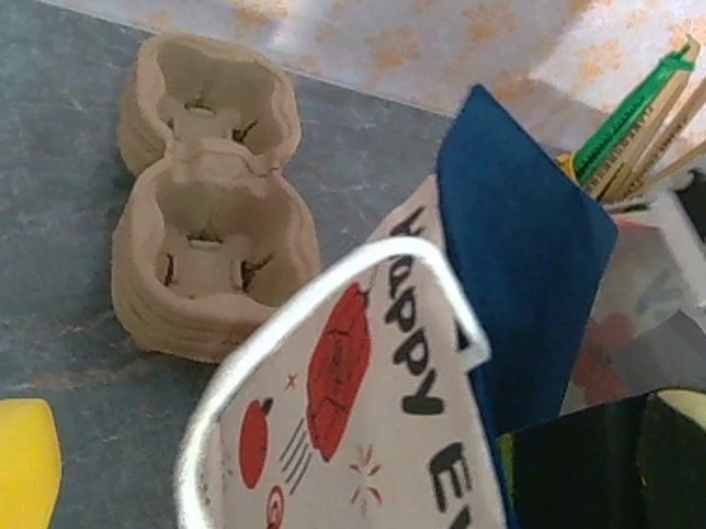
Q: My fingers vs the brown moulded-pulp two-cup carrier at pixel column 215, row 239: how far apart, left to right?
A: 3.1 in to the left
Q: How far must the jaws travel forward to reach the level of the brown moulded-pulp two-cup carrier at pixel column 215, row 239?
A: roughly 12.2 in
